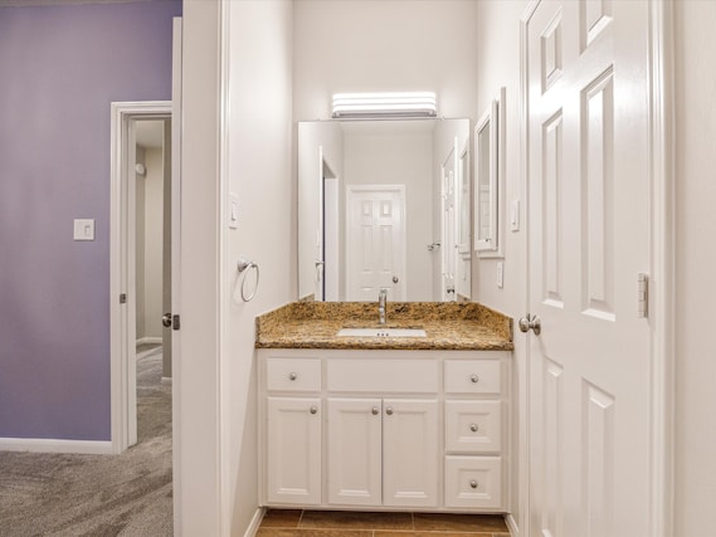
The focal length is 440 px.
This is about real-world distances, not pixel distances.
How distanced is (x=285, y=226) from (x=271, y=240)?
275mm

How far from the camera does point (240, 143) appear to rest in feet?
5.53

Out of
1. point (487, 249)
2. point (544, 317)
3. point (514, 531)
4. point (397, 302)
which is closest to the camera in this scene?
point (544, 317)

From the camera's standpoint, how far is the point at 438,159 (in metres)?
2.47

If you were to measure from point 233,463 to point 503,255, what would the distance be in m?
1.36

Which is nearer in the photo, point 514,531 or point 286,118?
point 514,531

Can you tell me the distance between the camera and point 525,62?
159 centimetres

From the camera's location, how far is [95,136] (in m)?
2.58

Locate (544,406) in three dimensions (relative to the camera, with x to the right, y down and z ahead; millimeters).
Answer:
(623, 462, 1448)

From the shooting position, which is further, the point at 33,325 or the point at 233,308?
the point at 33,325

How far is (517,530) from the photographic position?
171 cm

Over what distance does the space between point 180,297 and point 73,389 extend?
165cm

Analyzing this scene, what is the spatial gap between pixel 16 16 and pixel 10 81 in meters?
0.37

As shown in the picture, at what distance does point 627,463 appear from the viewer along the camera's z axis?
3.01ft

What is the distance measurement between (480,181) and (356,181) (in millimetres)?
677

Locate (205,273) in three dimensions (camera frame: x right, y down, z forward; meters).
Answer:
(-0.51, 0.02, 1.49)

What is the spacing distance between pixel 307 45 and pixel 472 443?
2.23m

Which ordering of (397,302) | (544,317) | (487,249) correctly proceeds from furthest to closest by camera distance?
1. (397,302)
2. (487,249)
3. (544,317)

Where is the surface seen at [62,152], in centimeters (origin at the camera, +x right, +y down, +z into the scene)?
(-169, -66, 259)

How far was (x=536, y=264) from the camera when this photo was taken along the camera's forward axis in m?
1.49

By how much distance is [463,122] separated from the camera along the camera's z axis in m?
2.42

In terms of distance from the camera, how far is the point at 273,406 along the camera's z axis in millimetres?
1896

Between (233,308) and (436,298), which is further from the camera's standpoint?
(436,298)
